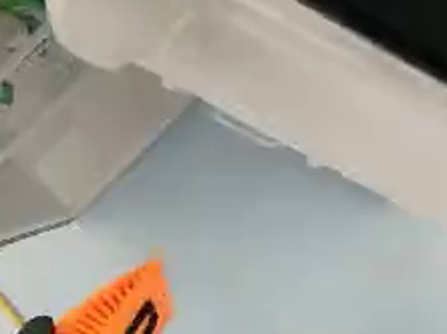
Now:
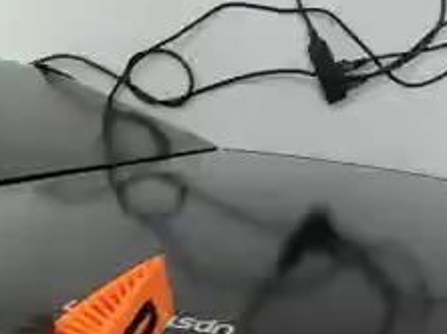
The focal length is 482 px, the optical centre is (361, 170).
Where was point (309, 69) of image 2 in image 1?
hidden
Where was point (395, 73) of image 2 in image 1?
hidden
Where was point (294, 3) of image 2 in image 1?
out of view
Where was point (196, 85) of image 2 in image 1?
out of view
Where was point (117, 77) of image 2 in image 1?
out of view
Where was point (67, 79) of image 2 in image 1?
out of view
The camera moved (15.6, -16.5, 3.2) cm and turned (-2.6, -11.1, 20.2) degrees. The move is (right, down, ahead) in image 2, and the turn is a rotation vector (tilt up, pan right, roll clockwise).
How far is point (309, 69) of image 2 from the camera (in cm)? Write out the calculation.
Match in image 1: hidden, so can't triangulate
Depth ≈ 93.2 cm
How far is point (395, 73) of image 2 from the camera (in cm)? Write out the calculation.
Match in image 1: hidden, so can't triangulate
Depth ≈ 92.6 cm
